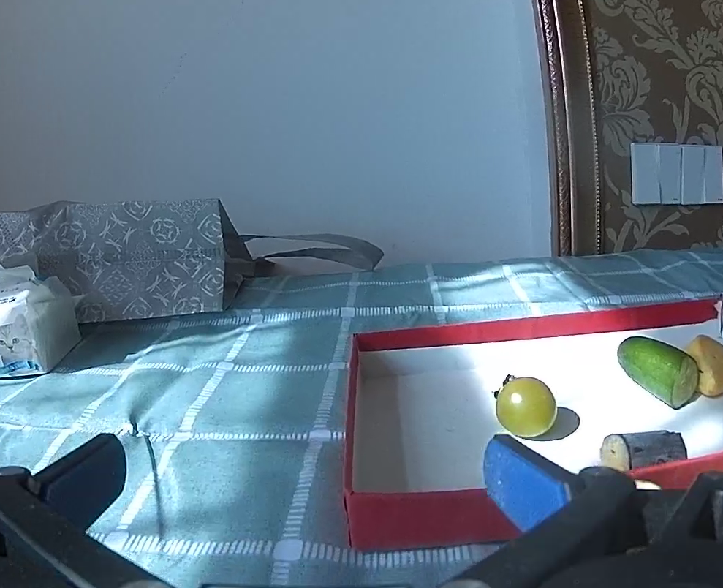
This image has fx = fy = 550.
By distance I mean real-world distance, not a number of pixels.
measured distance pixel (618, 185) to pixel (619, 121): 9.3 cm.
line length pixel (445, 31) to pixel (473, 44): 4.4 cm.
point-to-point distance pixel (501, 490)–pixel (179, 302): 46.7 cm.
